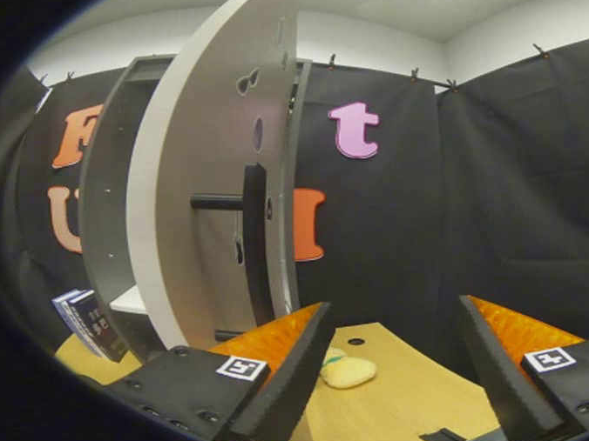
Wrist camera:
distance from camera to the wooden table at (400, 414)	428 millimeters.
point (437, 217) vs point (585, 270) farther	Point (437, 217).
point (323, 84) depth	1008 millimeters.
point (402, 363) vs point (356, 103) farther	Point (356, 103).
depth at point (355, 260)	1024 millimeters.
